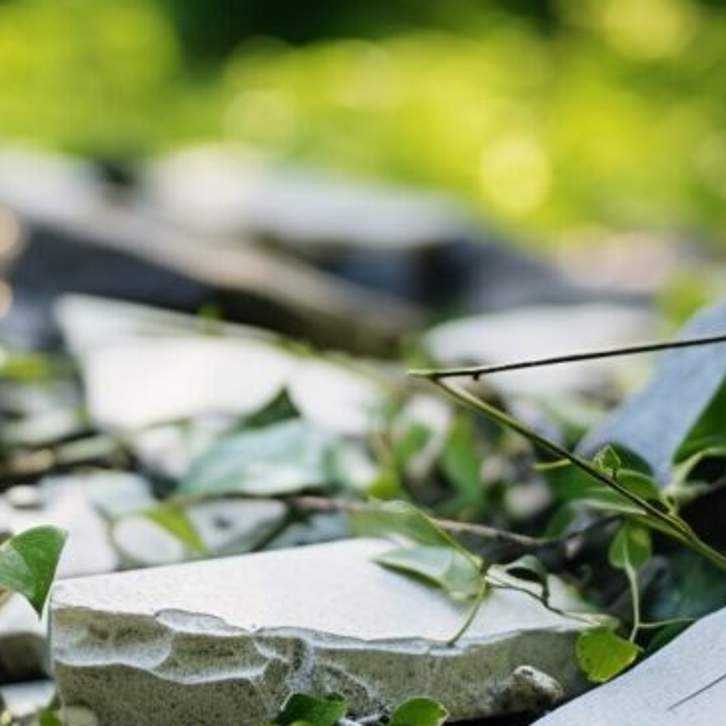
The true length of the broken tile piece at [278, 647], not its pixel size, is 4.9 inches.
